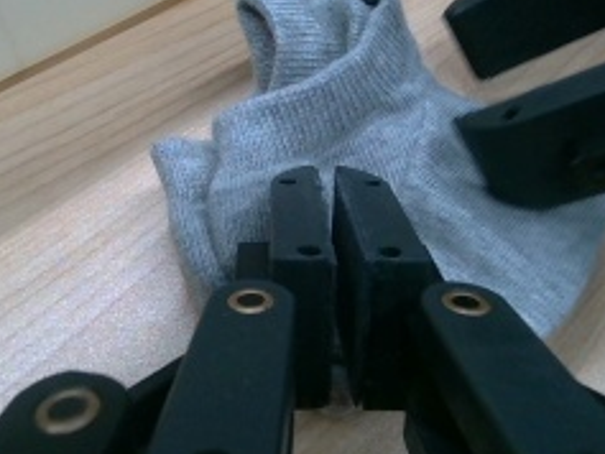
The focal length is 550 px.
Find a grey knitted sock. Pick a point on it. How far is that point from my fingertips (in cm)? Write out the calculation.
Where the fingertips would meet: pixel (321, 215), depth ~ 11.2 cm
Grey knitted sock: pixel (351, 108), depth ~ 10.7 cm
Forward = object depth - fingertip depth = 10.7 - 11.2 = -0.5 cm
Right of the fingertips ~ 0.5 cm
Down from the fingertips ~ -2.1 cm
Straight-line distance = sqrt(forward**2 + right**2 + down**2) = sqrt((-0.5)**2 + 0.5**2 + (-2.1)**2) = 2.2 cm
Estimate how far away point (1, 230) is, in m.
0.124
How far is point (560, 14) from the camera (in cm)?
13.1
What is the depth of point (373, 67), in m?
0.107
